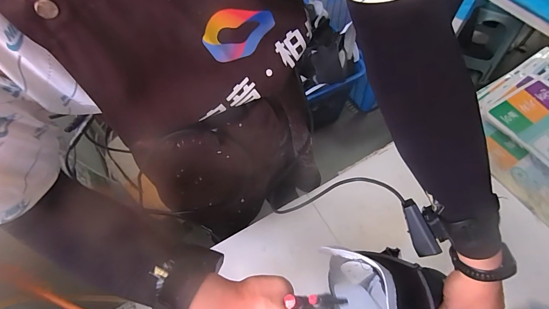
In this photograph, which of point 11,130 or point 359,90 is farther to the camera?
point 359,90

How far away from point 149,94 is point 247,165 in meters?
0.228

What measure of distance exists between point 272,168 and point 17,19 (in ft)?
1.505

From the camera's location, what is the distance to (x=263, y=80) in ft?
1.158

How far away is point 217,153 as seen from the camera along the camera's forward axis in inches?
18.18

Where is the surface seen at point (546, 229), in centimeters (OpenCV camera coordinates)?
(57.3, 15.9, 64.9)

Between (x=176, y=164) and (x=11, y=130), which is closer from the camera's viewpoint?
(x=11, y=130)

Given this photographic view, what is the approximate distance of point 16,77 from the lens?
0.222m

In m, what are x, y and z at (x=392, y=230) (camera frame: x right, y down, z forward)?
(0.250, 0.161, 0.653)

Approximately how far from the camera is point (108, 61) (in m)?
0.250

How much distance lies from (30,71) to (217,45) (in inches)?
6.05

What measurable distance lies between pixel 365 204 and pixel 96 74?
574 millimetres

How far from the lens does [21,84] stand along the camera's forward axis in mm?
229

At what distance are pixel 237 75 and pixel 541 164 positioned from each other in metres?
0.785

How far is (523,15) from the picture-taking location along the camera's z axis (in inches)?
43.30

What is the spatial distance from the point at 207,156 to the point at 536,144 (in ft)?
2.645

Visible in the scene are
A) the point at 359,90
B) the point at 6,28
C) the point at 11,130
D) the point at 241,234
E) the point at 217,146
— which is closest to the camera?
the point at 6,28

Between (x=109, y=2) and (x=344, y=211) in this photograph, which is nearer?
(x=109, y=2)

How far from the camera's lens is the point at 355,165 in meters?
0.737

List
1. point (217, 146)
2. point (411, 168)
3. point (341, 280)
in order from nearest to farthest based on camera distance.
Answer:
point (411, 168)
point (217, 146)
point (341, 280)

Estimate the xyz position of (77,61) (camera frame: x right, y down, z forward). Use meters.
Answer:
(-0.151, -0.071, 0.235)

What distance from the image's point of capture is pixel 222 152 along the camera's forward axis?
461 millimetres

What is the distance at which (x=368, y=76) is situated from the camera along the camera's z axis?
1543mm
